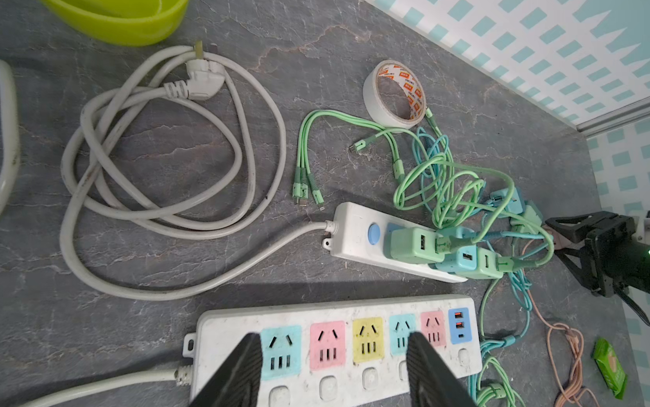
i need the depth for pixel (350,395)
That's 22.5 cm.

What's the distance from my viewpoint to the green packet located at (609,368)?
The camera is 44.6 cm from the green packet located at (609,368).

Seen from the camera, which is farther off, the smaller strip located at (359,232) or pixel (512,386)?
Pixel (512,386) sits farther back.

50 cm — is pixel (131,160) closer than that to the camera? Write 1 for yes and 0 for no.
1

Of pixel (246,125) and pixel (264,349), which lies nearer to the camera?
Pixel (264,349) is nearer the lens.

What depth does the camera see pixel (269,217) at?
25.8 cm from the camera.

